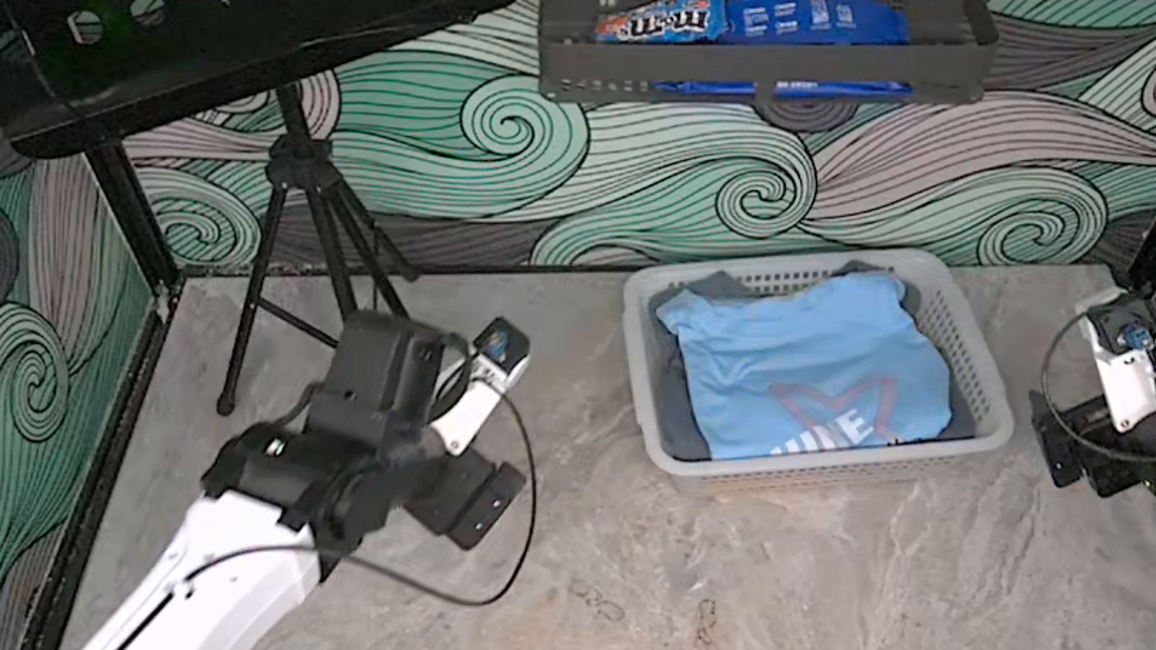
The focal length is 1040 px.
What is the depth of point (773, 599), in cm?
96.8
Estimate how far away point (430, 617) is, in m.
0.96
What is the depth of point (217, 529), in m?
0.52
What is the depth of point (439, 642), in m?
0.94
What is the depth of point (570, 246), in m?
1.25
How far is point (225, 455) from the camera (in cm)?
55.3
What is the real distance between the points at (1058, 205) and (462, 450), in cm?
83.4
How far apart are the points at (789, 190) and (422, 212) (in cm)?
43.0
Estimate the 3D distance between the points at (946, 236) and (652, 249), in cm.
35.5
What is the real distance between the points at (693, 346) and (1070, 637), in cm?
44.0
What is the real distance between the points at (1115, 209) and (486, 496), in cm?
87.6
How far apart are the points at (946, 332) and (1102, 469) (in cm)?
36.0
